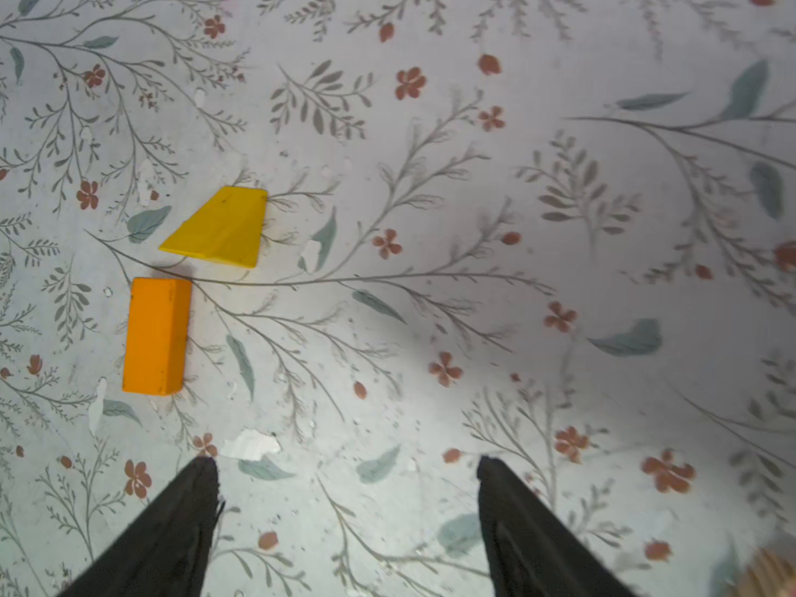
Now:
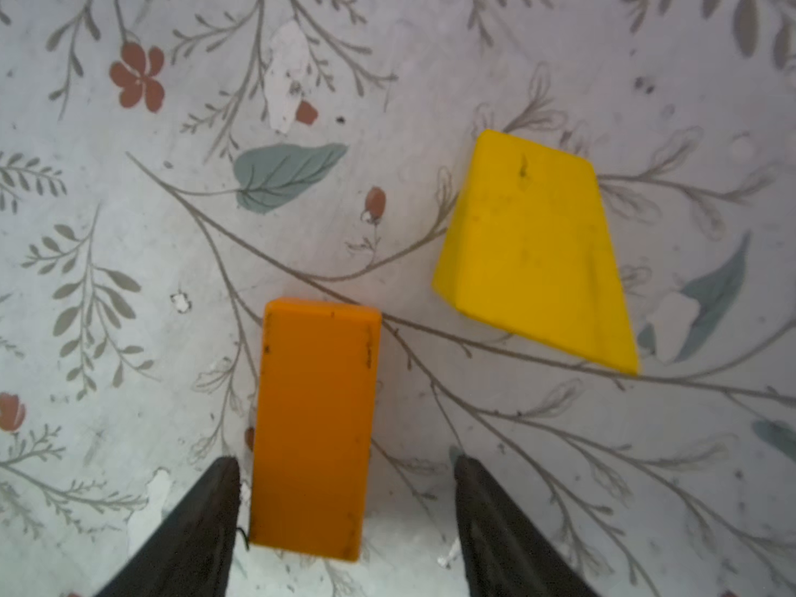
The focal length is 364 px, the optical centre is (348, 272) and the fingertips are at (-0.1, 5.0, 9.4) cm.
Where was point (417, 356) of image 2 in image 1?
[208, 294]
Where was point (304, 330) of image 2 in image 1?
[145, 288]
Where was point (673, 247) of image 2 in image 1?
[305, 220]
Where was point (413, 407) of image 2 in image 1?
[208, 319]
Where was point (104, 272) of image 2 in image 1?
[75, 285]
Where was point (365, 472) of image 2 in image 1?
[181, 353]
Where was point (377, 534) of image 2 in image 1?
[198, 389]
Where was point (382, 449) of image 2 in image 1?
[196, 343]
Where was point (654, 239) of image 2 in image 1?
[297, 218]
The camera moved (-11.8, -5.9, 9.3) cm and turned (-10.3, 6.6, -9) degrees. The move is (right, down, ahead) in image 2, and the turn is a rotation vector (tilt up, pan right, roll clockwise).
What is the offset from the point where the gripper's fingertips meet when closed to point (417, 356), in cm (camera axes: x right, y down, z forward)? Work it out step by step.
In image 1: (208, 294)
Lens distortion: small
Corrected for the turn = (208, 294) rotated by (10.3, -6.6, 9) degrees = (159, 201)
Parallax in x = 159 - 417 = -258 px
Pixels from centre = 159 - 348 = -189 px
Depth = (focal length × move right - pixels from centre × move ahead) / parallax = (364 × (-11.8) - (-189) × 9.3) / (-258) = (-4295.2 - (-1757.7)) / (-258) = -2537.5 / (-258) = 9.8 cm
Right of the camera ≈ 1.9 cm
Down from the camera ≈ 2.1 cm
From the fingertips = (right, down, depth) - fingertips = (1.9, 2.1, 9.8) - (-0.1, 5.0, 9.4) = (2.0, -2.9, 0.4) cm
Between the fingers? no
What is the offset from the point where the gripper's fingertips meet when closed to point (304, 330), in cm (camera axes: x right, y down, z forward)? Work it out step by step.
In image 1: (145, 288)
Lens distortion: small
Corrected for the turn = (145, 288) rotated by (10.3, -6.6, 9) degrees = (87, 182)
Parallax in x = 87 - 304 = -217 px
Pixels from centre = 87 - 348 = -261 px
Depth = (focal length × move right - pixels from centre × move ahead) / parallax = (364 × (-11.8) - (-261) × 9.3) / (-217) = (-4295.2 - (-2427.3)) / (-217) = -1867.9 / (-217) = 8.6 cm
Right of the camera = (x - centre x) × depth / focal length = (304 - 348) × 8.6 / 364 = -1.0 cm
Down from the camera = (y - centre y) × depth / focal length = (330 - 272) × 8.6 / 364 = 1.4 cm
From the fingertips = (right, down, depth) - fingertips = (-1.0, 1.4, 8.6) - (-0.1, 5.0, 9.4) = (-0.9, -3.6, -0.8) cm
Between the fingers? no
